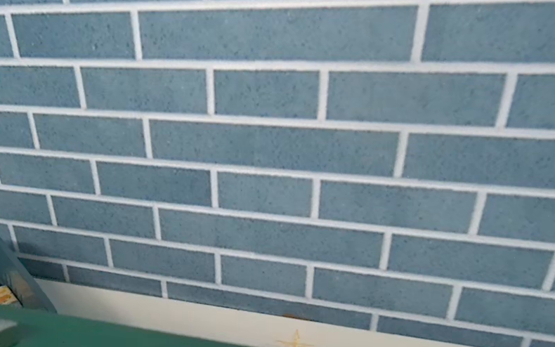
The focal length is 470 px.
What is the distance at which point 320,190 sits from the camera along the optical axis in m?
0.421

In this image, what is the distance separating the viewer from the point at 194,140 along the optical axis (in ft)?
1.400

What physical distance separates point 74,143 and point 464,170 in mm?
344

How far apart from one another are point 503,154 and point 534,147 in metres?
0.019

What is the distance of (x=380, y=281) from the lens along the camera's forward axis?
0.440 m

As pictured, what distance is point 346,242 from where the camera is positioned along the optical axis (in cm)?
43.3

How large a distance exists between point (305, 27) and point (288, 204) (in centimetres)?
13.7

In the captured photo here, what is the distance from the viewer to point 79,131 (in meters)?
0.444

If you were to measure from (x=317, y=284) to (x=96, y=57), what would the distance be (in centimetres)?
27.9

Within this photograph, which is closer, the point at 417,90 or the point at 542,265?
the point at 417,90

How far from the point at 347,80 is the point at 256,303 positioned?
0.721 ft

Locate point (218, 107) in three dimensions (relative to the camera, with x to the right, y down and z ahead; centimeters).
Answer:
(-5.3, -4.9, 41.2)

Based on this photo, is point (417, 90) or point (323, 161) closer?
point (417, 90)

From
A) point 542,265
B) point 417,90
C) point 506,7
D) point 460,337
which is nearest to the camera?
point 506,7

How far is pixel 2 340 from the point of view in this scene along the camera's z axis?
89mm

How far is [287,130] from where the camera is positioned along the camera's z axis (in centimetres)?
40.8

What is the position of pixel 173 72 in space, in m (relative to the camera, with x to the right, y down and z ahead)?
(-0.091, -0.077, 0.409)

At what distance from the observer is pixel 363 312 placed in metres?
0.453

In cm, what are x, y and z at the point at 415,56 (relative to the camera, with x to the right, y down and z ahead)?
(9.3, -7.3, 37.3)

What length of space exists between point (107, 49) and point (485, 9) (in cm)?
28.6

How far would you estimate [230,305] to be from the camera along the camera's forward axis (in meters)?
0.483

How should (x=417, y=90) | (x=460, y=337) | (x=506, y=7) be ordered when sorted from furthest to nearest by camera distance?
1. (x=460, y=337)
2. (x=417, y=90)
3. (x=506, y=7)
